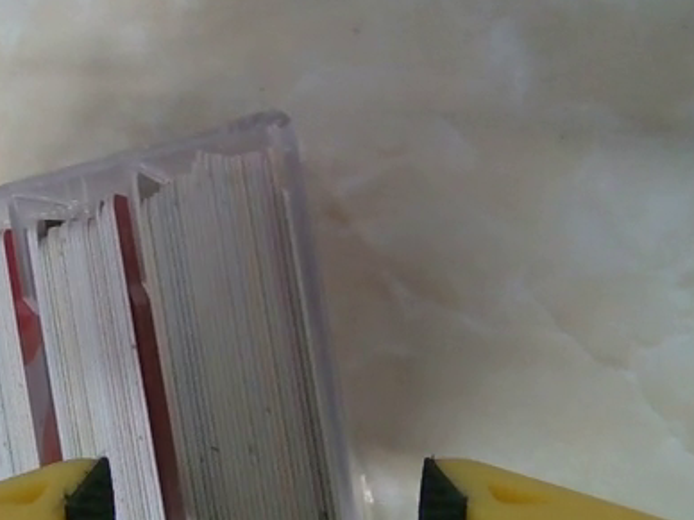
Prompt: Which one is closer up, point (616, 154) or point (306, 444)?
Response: Point (306, 444).

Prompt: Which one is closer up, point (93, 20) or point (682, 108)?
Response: Point (682, 108).

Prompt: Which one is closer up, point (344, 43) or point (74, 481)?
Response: Point (74, 481).

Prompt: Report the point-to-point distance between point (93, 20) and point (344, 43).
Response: 3 inches.

